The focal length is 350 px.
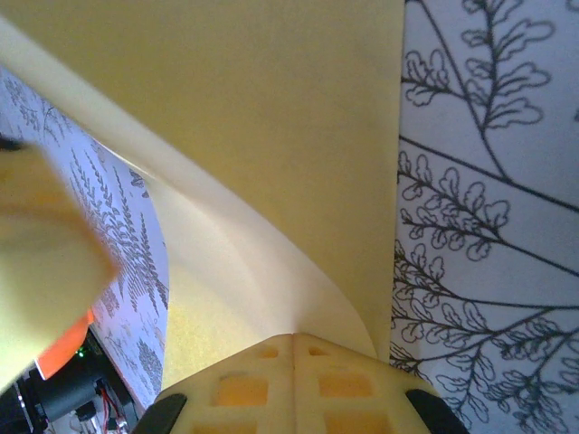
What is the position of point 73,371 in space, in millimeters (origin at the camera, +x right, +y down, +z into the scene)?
(-245, 173, 391)

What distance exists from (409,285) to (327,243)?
1.8cm

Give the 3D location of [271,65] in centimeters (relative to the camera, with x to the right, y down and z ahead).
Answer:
(-0.4, -2.8, 6.6)

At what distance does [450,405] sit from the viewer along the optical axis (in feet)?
0.207

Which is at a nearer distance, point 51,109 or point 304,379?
point 304,379

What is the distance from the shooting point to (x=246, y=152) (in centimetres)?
7.7

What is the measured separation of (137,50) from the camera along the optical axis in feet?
0.288

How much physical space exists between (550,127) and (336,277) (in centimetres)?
4.4

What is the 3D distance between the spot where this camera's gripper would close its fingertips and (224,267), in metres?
0.033

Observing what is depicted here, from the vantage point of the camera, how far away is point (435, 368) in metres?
0.063

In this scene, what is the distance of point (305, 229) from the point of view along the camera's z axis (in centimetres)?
7.4

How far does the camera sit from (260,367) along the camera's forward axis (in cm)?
7.2

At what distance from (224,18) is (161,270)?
0.387 feet

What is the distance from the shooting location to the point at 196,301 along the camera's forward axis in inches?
5.29

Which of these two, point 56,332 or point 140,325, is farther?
point 140,325

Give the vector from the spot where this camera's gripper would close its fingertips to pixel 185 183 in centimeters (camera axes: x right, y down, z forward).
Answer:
(-3.1, -4.5, 0.7)

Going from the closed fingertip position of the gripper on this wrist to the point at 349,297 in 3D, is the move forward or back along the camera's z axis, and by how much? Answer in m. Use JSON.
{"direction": "back", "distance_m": 0.022}

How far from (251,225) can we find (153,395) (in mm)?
240

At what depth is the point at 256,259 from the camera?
9.2 centimetres

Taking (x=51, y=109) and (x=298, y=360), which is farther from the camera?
(x=51, y=109)

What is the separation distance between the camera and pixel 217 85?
0.076m

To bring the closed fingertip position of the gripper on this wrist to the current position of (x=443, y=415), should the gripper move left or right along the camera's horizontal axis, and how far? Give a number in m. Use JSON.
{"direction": "right", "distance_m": 0.023}

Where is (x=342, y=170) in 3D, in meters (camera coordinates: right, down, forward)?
(0.009, -0.008, 0.063)

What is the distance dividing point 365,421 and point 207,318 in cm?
8.6

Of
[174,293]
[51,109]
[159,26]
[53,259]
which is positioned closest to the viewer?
[53,259]

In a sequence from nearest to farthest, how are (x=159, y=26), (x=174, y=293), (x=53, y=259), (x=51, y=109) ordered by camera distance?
1. (x=53, y=259)
2. (x=159, y=26)
3. (x=174, y=293)
4. (x=51, y=109)

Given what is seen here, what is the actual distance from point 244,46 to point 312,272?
4.8 cm
